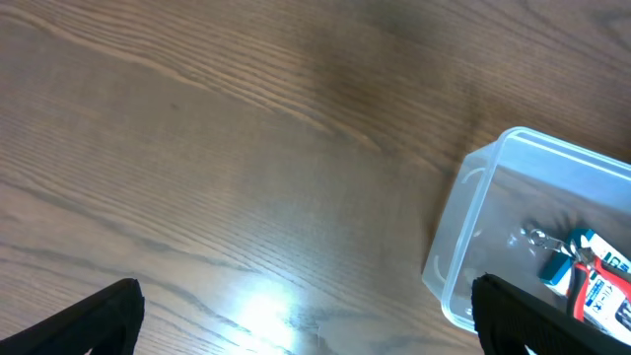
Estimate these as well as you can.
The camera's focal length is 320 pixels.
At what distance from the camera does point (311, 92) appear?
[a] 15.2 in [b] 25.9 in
a
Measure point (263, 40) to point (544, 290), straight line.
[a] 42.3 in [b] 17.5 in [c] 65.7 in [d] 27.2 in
b
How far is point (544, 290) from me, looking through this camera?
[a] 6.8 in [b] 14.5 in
b
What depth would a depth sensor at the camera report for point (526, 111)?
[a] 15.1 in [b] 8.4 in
a
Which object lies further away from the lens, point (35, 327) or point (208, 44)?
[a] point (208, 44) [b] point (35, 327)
a
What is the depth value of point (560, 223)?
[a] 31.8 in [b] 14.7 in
b
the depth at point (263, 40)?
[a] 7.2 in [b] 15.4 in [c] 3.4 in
b
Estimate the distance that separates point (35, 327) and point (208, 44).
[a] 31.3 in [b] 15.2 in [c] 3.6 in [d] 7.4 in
b
